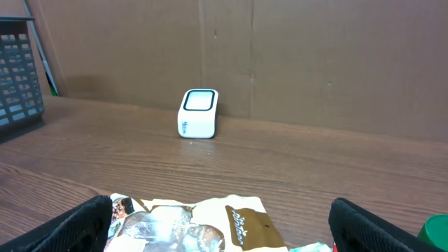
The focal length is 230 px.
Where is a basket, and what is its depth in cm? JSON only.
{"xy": [21, 95], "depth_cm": 56.5}
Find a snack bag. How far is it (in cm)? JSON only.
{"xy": [217, 225], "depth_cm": 28.1}
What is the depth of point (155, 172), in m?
0.430
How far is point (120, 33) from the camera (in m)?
0.713
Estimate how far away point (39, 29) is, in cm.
85.1
